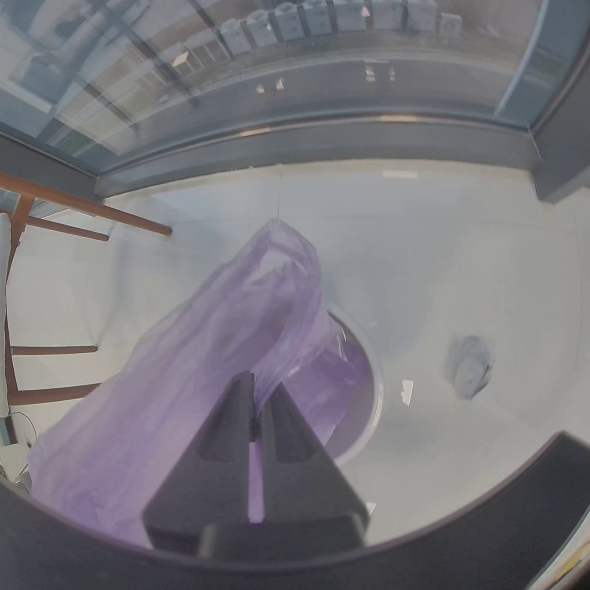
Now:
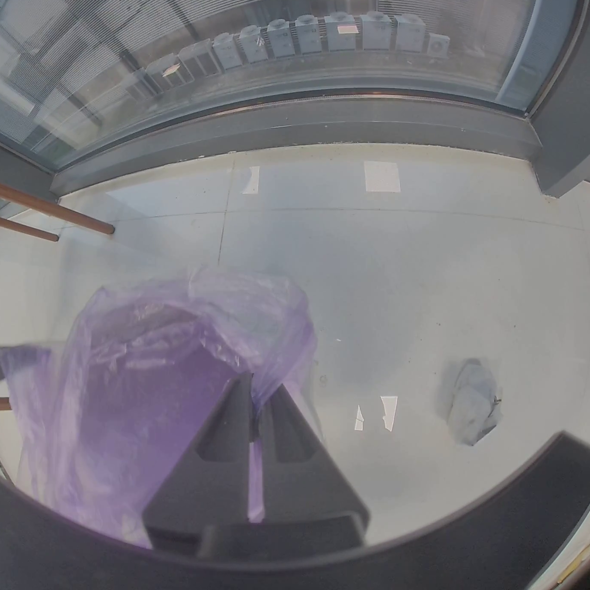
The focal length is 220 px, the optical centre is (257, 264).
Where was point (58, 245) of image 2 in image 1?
[108, 244]
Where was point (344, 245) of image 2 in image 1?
[373, 244]
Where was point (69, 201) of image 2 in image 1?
[116, 203]
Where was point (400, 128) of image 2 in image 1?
[419, 147]
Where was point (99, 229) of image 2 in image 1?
[155, 230]
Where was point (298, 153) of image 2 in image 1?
[334, 166]
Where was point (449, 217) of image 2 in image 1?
[456, 221]
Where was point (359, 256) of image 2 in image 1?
[385, 253]
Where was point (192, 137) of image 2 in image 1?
[242, 151]
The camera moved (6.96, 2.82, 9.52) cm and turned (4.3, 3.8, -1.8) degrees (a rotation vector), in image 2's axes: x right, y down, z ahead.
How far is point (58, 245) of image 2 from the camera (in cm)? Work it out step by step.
Same point in image 1: (108, 244)
Lens distortion: too large to triangulate
Estimated depth ≈ 56.2 cm
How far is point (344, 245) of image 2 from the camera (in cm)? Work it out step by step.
Same point in image 1: (373, 244)
Lens distortion: too large to triangulate
Estimated depth ≈ 32.0 cm
